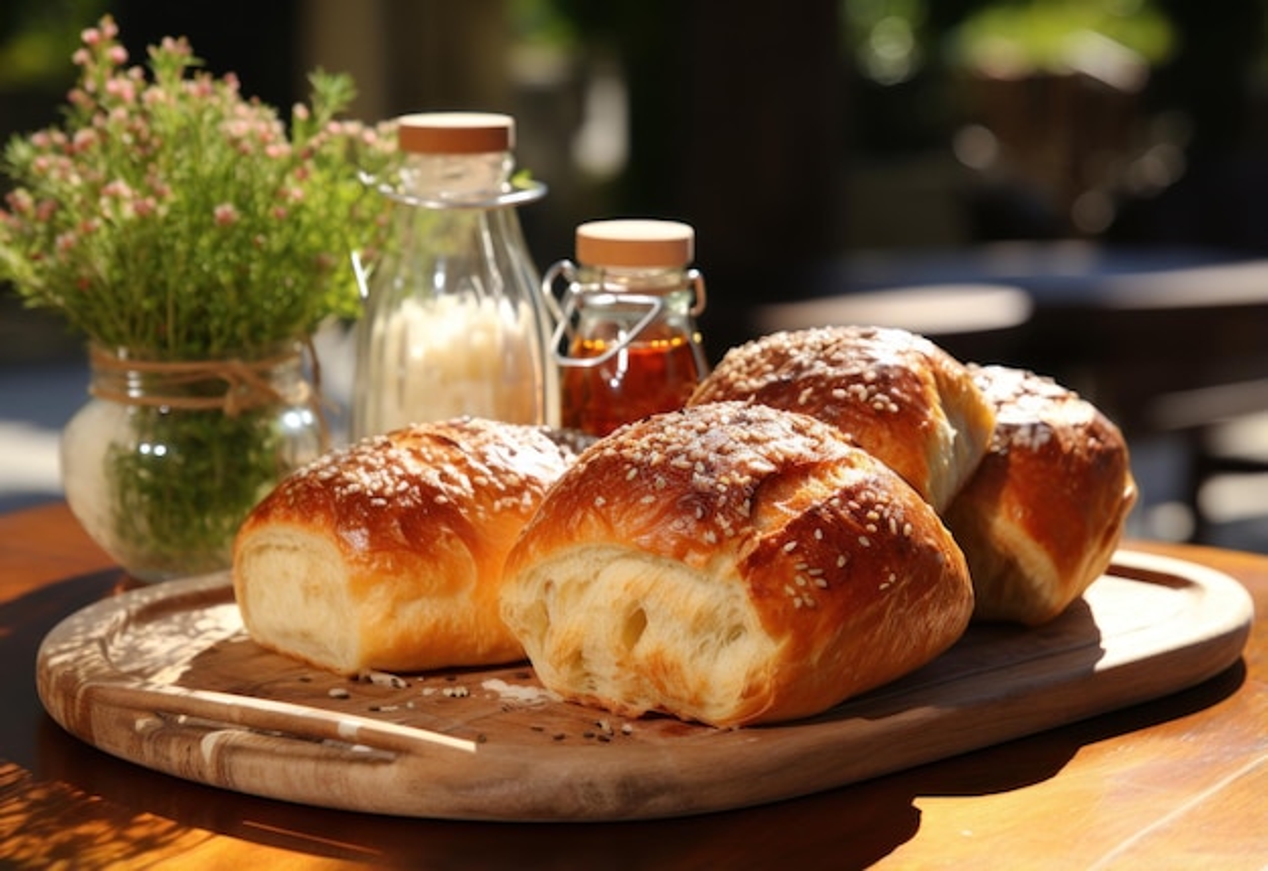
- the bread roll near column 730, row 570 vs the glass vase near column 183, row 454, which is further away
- the glass vase
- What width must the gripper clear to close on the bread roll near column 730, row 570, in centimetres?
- 9.3 centimetres
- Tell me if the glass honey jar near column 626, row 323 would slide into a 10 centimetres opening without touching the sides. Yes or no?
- yes
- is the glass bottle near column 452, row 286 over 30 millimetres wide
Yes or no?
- yes
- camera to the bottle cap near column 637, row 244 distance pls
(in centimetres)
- 95.3 centimetres
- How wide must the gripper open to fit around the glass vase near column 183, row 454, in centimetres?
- 9.2 centimetres
